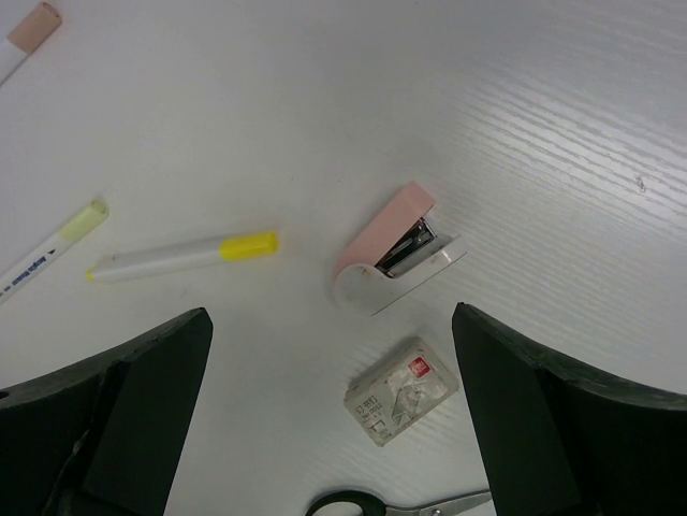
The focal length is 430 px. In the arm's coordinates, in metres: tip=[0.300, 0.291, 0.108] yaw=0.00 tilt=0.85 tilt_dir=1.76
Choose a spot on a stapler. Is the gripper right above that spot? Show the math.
Stapler: at (397, 253)
Spot straight below the gripper: (362, 294)
Gap right in the image ≈ 0.018 m
Gap up in the image ≈ 0.020 m
Image right, in the arm's axes = (cos(yaw), sin(yaw)) = (cos(0.00), sin(0.00)) = (1.000, 0.000)
Image up, in the arm's axes = (-sin(yaw), cos(yaw)) = (0.000, 1.000)
Move = gap right * image right + gap up * image up = 0.018 * (1.000, 0.000) + 0.020 * (0.000, 1.000) = (0.018, 0.020) m
Goal = tip + move = (0.300, 0.291) + (0.018, 0.020) = (0.318, 0.311) m
Length of the move = sqrt(0.018^2 + 0.020^2) = 0.027 m
Lined up (within 0.02 m)? 0.027 >= 0.02, so no
